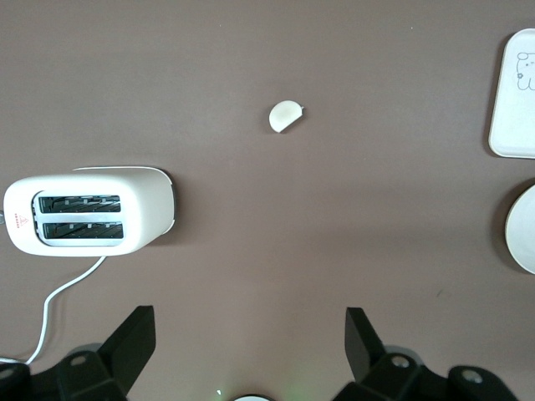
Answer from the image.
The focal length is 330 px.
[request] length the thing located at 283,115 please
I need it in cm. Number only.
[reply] 6.3
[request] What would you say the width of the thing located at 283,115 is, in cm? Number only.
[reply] 4.5
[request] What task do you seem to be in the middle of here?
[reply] Possibly making toast
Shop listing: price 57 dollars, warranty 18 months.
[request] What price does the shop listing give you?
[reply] 57 dollars
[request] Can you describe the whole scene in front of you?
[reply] I'm looking down at a plain grey-brown surface with a white two-slot toaster and its cord on the left. A small white piece lies near the upper middle, and parts of other white objects show at the right and bottom edges. My two dark gripper fingers are at the bottom, open and holding nothing.
